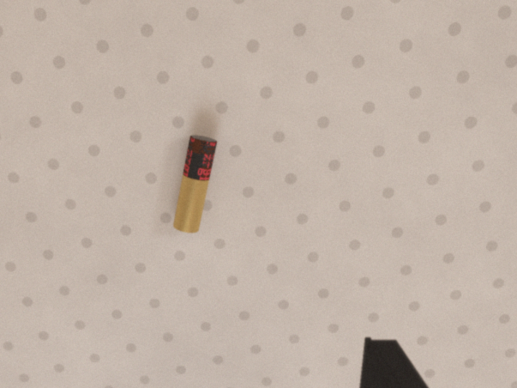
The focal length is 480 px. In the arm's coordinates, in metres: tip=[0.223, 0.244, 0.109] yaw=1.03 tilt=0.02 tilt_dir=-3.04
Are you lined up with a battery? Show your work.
Battery: at (195, 184)
Going straight down, the gripper lands at: (185, 184)
Error right in the image ≈ 0.004 m
Error up in the image ≈ 0.000 m
Image right, in the arm's axes = (cos(yaw), sin(yaw)) = (cos(1.03), sin(1.03)) = (0.515, 0.857)
Image up, in the arm's axes = (-sin(yaw), cos(yaw)) = (-0.857, 0.515)
Move = error right * image right + error up * image up = 0.004 * (0.515, 0.857) + 0.000 * (-0.857, 0.515) = (0.002, 0.003) m
Target = tip + move = (0.223, 0.244) + (0.002, 0.003) = (0.225, 0.247) m
Length of the move = sqrt(0.002^2 + 0.003^2) = 0.004 m
Lined up (within 0.02 m)? 0.004 < 0.02, so yes
